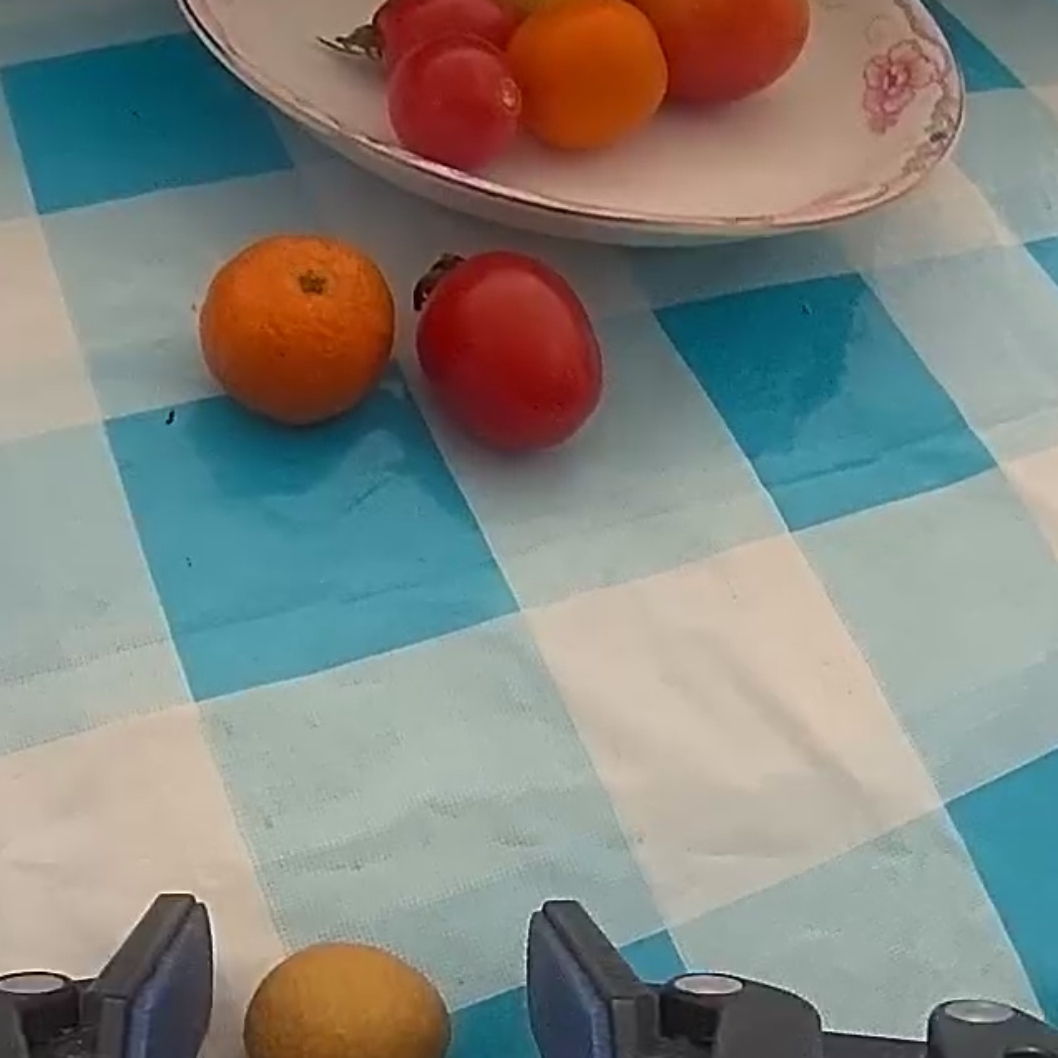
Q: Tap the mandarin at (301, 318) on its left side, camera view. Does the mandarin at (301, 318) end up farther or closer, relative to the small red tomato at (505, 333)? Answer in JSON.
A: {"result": "closer"}
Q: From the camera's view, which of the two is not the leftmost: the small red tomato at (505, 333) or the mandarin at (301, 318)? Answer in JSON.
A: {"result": "the small red tomato"}
